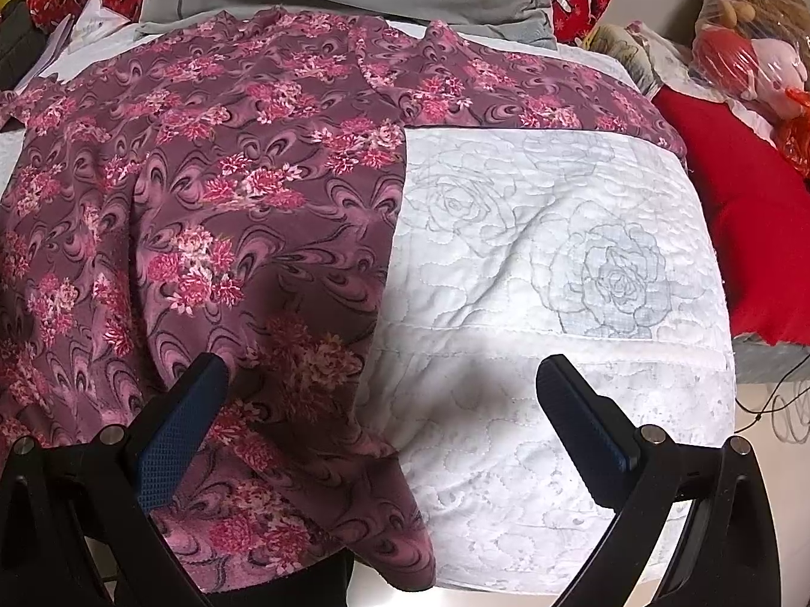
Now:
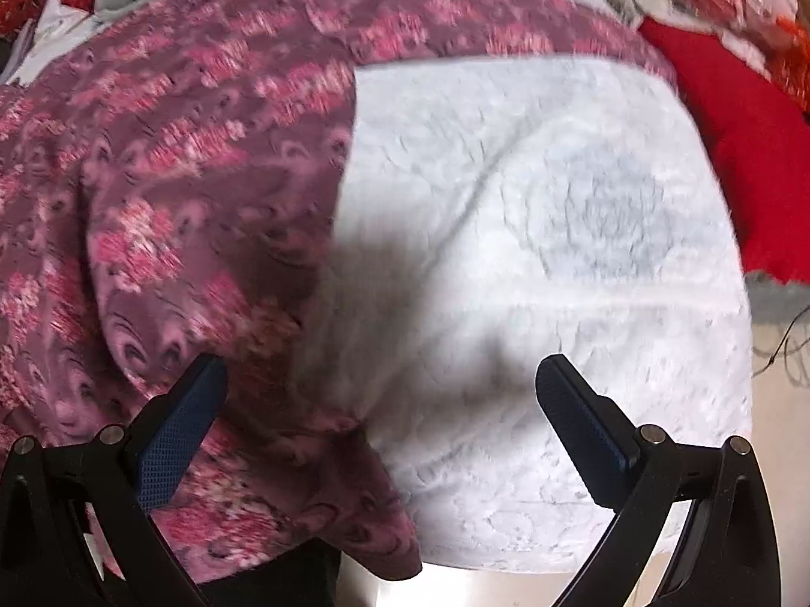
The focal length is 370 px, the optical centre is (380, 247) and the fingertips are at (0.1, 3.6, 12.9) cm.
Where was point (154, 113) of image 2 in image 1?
[210, 142]
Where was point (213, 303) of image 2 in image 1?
[275, 335]
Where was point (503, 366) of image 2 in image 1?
[521, 406]
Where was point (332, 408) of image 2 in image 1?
[374, 436]
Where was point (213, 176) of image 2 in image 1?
[272, 214]
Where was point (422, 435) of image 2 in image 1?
[447, 464]
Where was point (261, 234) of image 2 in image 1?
[325, 277]
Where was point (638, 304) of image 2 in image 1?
[638, 361]
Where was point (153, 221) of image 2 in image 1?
[211, 249]
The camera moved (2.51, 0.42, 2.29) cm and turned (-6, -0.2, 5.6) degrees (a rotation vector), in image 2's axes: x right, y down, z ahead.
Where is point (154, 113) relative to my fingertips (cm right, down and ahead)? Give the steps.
Same point in image 1: (210, 142)
Lens distortion: too large to triangulate
Depth by eye: about 20.3 cm
Right of the camera: about -15.2 cm
Down from the camera: about -9.0 cm
Offset = (right, down, depth) - fingertips = (-15.2, -9.0, 20.3) - (0.1, 3.6, 12.9) = (-15.3, -12.6, 7.4) cm
Is that point where the fingertips would close? no
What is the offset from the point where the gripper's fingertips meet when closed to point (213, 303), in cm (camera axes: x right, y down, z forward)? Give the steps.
Same point in image 1: (275, 335)
Lens distortion: too large to triangulate
Depth by eye: about 14.2 cm
Right of the camera: about -7.0 cm
Down from the camera: about 2.4 cm
Offset = (right, down, depth) - fingertips = (-7.0, 2.4, 14.2) - (0.1, 3.6, 12.9) = (-7.1, -1.2, 1.3) cm
Is that point where the fingertips would close? no
